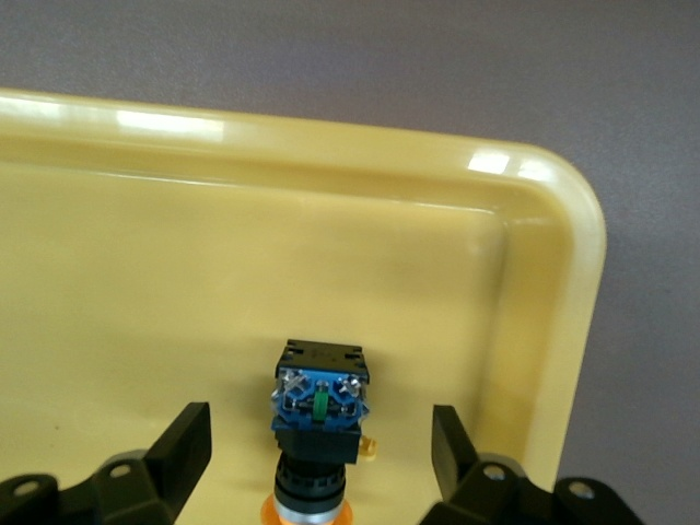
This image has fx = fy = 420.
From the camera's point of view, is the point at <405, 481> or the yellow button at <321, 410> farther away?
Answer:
The point at <405, 481>.
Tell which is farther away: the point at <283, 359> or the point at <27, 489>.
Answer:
The point at <283, 359>.
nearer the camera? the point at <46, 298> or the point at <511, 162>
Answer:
The point at <511, 162>.
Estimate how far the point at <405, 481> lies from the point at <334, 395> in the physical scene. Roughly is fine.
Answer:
8 cm.
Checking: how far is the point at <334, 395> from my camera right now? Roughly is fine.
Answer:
16 cm.
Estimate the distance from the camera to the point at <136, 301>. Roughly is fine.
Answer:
18 cm.
